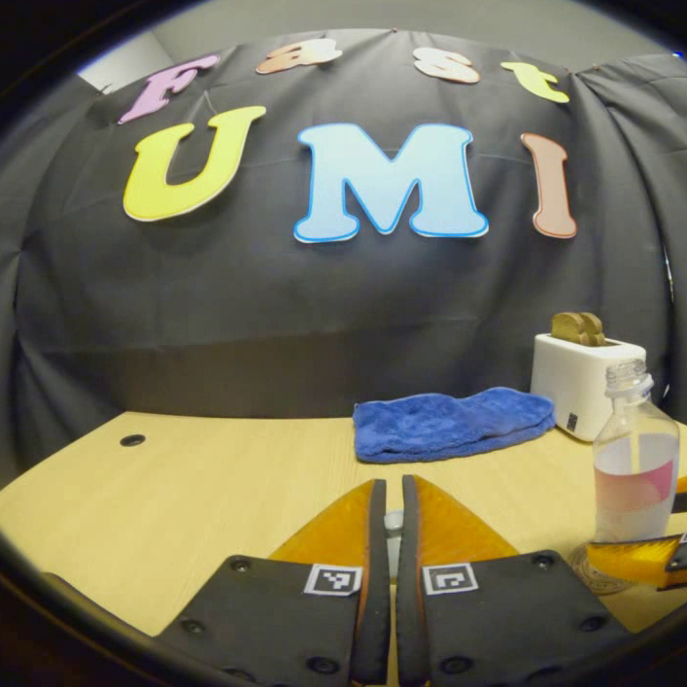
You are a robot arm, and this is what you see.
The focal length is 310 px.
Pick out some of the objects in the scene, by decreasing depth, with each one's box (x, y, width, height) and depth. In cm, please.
1. colorful letter: [521, 133, 56, 105]; 65.1 cm
2. colorful letter: [293, 123, 196, 120]; 56.1 cm
3. blue towel: [353, 387, 202, 76]; 54.2 cm
4. white toaster: [531, 334, 115, 107]; 49.0 cm

